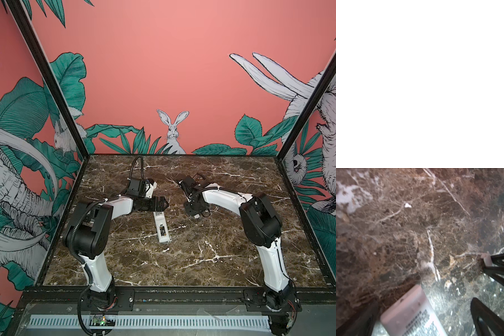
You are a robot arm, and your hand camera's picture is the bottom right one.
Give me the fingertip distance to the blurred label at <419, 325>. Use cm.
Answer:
Roughly 2.7 cm.
